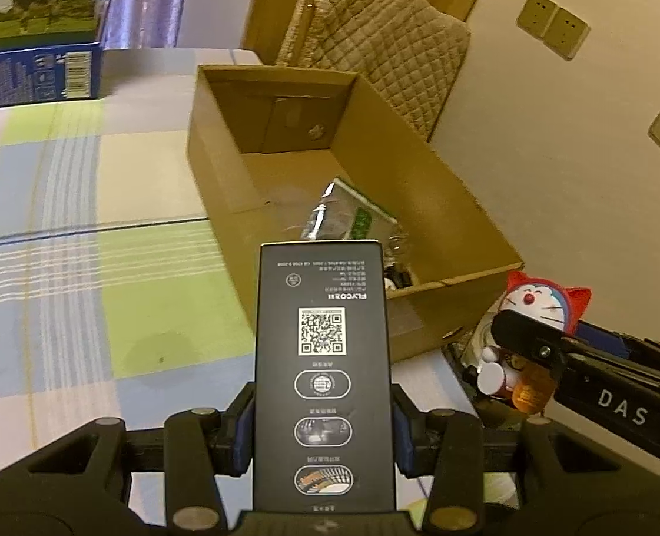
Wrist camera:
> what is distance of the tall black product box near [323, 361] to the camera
about 134 mm
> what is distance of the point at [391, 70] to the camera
about 879 mm
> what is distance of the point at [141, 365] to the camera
about 341 mm
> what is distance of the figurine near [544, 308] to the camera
about 203 mm
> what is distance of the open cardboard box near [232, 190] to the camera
about 376 mm
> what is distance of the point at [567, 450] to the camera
about 79 mm
